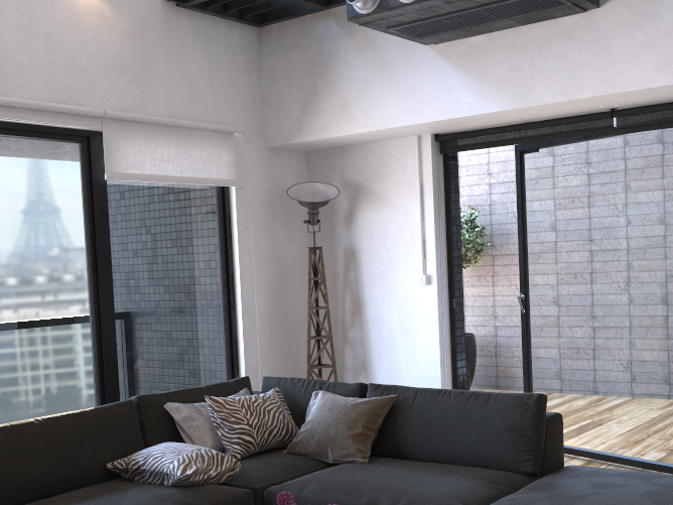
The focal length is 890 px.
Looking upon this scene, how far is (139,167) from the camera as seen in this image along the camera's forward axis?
4943 mm

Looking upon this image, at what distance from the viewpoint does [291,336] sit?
19.2 feet

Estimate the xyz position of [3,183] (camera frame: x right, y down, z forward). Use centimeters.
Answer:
(-161, -33, 442)

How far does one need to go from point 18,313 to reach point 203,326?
3.98 ft

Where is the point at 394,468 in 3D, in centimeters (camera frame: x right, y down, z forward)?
(26, 96, 392)

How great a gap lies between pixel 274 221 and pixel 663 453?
277cm

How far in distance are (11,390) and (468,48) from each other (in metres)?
2.92

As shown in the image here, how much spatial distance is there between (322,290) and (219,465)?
2236 mm

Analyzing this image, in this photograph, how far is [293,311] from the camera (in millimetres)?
5882

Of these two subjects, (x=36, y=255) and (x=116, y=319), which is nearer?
(x=36, y=255)

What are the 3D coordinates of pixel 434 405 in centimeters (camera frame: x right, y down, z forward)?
(46, 71, 411)

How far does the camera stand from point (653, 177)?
16.9ft

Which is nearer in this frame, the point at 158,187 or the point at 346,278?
the point at 158,187

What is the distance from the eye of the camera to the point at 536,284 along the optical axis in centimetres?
592

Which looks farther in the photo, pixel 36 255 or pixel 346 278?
pixel 346 278

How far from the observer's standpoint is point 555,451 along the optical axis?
3.89 meters

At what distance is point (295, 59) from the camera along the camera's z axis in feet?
18.3

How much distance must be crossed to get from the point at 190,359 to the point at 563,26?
2.77m

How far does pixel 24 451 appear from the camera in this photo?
12.3 feet

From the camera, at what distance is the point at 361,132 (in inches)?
207

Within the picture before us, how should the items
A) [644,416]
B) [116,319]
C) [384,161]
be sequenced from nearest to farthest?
[116,319]
[644,416]
[384,161]

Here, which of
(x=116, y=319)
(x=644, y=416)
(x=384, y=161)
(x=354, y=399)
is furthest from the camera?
(x=384, y=161)

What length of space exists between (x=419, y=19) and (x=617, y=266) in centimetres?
201
